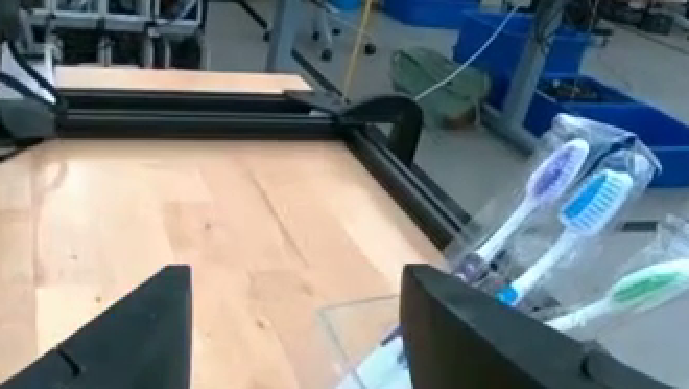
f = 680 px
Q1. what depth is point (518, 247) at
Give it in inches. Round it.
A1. 12 in.

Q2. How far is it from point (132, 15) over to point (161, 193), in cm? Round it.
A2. 177 cm.

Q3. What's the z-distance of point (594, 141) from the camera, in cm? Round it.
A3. 30 cm.

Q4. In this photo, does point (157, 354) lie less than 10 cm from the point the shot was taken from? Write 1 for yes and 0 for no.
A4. 1

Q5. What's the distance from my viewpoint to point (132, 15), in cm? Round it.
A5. 211 cm.

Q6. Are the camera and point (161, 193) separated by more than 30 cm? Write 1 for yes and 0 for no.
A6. 1

